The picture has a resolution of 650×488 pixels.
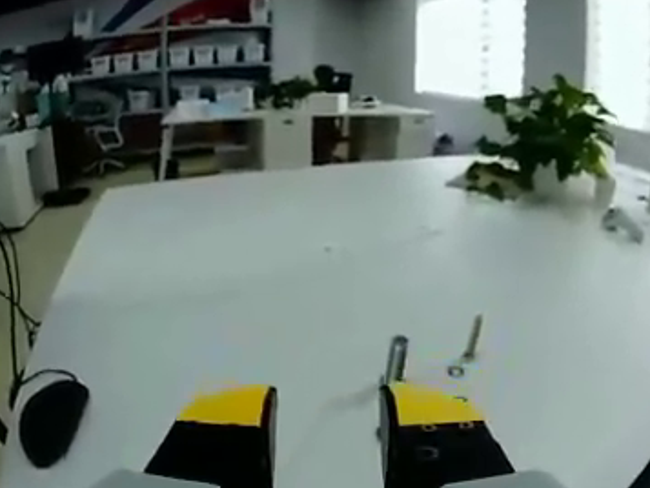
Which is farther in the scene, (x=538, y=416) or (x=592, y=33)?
(x=592, y=33)

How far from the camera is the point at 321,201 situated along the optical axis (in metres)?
0.942

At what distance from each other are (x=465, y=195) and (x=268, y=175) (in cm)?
58.7

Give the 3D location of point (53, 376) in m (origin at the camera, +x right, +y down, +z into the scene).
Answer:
(-0.321, 0.164, 0.355)

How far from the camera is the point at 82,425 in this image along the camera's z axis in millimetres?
305

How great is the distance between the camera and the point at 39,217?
9.483ft

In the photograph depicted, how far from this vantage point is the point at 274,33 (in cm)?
504.7

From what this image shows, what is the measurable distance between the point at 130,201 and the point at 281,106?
9.318 feet

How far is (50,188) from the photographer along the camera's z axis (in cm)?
312.1

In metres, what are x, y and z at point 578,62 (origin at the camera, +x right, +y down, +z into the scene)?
(1.851, -1.278, 2.122)

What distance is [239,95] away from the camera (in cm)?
330.1

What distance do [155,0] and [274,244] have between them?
18.549ft

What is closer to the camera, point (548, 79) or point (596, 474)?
point (596, 474)

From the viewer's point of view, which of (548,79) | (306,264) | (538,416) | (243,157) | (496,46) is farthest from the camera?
(243,157)

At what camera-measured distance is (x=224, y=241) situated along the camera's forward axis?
725 millimetres

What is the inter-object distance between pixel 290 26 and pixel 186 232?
17.763 feet

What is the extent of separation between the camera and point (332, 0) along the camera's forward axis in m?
5.209

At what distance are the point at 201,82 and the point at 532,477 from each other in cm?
570.6

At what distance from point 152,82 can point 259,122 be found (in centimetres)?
262.9

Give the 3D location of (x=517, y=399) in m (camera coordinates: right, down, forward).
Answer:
(0.206, 0.171, 0.353)

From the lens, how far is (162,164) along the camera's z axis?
309.5 cm

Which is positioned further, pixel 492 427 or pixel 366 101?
pixel 366 101

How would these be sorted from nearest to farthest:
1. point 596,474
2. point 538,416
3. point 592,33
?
point 596,474 < point 538,416 < point 592,33
